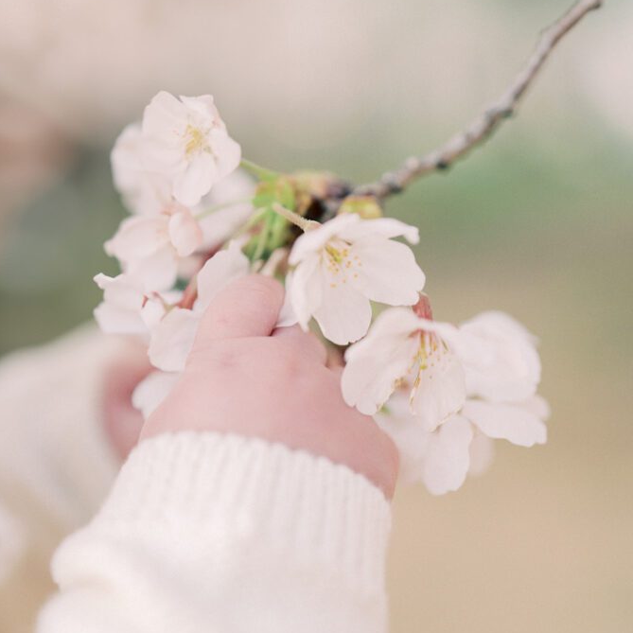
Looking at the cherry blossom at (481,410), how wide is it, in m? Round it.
0.04 meters
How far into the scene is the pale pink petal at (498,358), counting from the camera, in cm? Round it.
29 centimeters
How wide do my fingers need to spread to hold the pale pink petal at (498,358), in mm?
17 millimeters
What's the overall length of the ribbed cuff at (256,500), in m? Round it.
0.06 meters
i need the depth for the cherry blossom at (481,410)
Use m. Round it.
0.31 meters
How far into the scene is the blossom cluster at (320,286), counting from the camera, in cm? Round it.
29 centimeters
